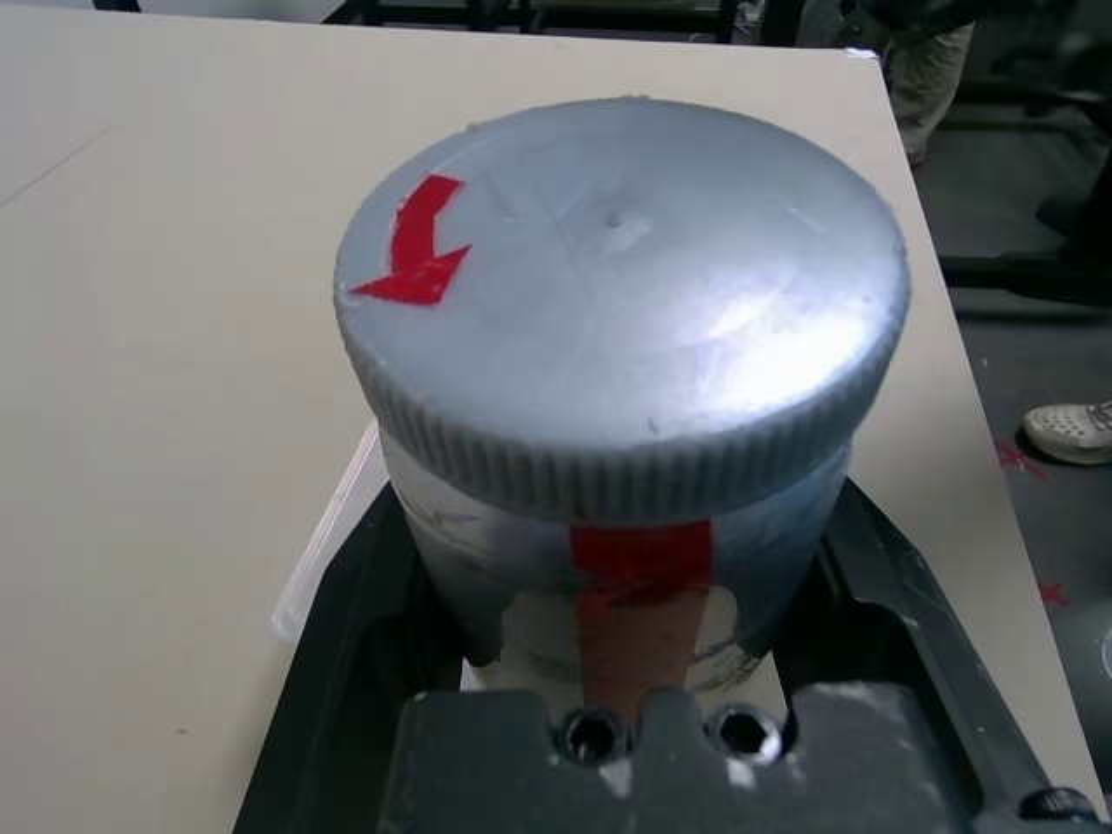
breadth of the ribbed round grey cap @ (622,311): 2.0 in
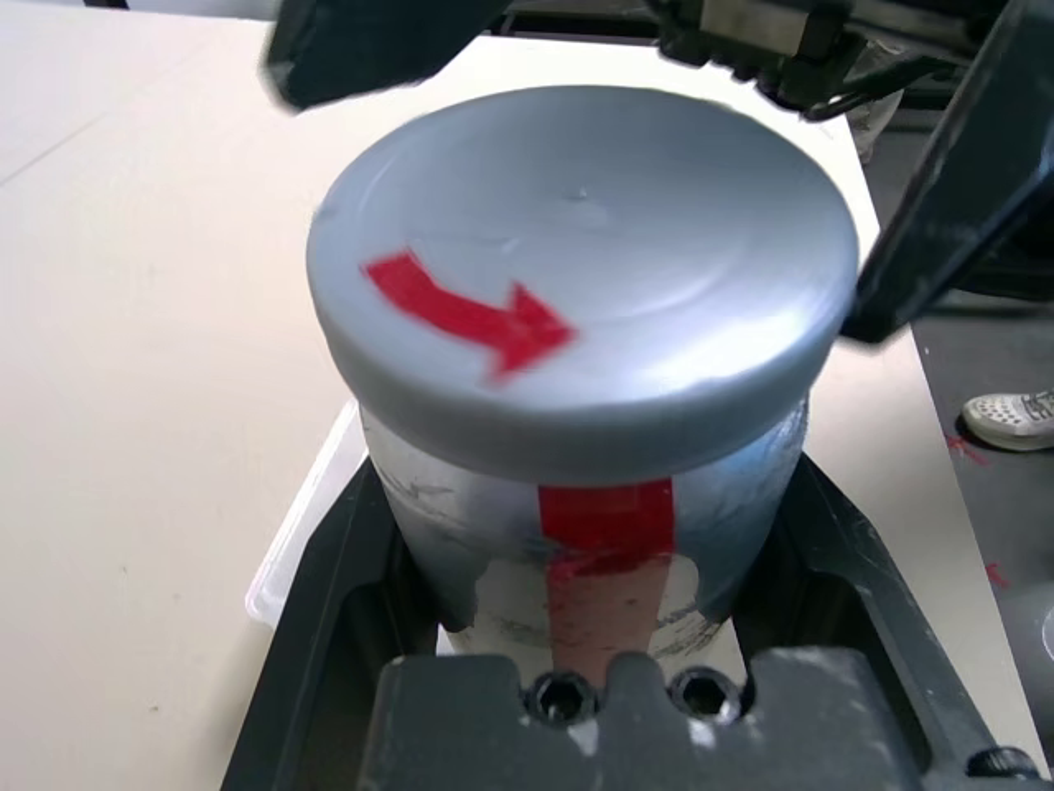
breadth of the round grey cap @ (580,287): 2.3 in
